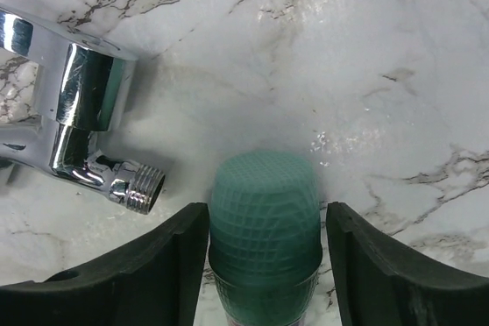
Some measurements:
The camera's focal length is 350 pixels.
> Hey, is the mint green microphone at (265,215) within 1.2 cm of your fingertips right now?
nope
